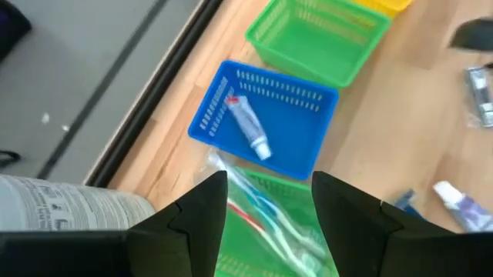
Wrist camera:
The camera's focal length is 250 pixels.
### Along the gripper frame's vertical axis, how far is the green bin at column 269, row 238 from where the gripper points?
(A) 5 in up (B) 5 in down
(B) 5 in down

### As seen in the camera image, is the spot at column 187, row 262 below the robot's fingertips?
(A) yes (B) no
(A) yes

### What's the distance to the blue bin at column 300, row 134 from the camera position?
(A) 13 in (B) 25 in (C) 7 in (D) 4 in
(A) 13 in

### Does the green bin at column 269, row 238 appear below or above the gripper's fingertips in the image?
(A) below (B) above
(A) below

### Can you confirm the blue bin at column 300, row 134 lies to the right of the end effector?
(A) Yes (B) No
(A) Yes

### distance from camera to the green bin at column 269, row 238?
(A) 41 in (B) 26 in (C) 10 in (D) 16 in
(C) 10 in

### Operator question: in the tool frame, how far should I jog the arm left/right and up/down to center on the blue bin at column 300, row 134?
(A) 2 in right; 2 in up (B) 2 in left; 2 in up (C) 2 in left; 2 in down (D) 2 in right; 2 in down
(D) 2 in right; 2 in down

